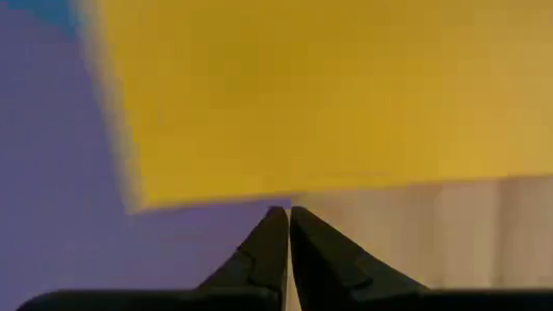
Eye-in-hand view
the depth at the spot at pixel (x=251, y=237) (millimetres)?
78
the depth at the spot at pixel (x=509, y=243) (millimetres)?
242
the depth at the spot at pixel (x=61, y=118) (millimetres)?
235
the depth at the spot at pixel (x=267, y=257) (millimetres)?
68
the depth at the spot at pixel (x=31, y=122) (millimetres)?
234
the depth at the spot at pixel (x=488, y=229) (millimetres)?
241
